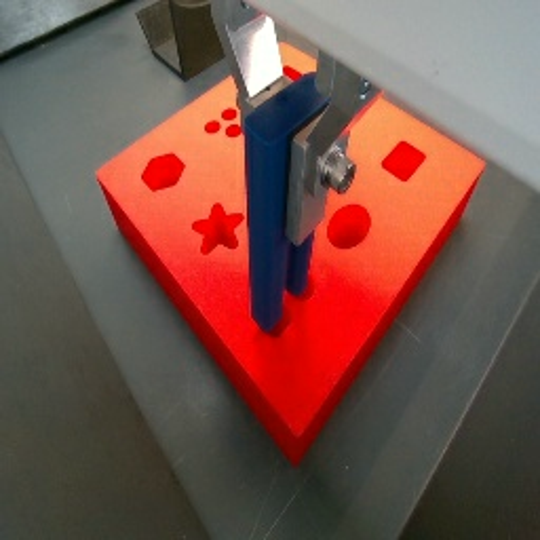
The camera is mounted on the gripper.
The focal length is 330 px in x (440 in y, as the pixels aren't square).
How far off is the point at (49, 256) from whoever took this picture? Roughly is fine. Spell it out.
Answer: twenty-eight centimetres
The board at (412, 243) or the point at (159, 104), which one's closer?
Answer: the board at (412, 243)
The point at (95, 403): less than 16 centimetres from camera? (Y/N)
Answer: N
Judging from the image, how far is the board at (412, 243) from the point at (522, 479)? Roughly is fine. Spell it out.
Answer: twelve centimetres
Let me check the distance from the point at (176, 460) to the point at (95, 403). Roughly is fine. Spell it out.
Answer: six centimetres
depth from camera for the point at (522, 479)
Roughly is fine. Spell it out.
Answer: fifteen centimetres
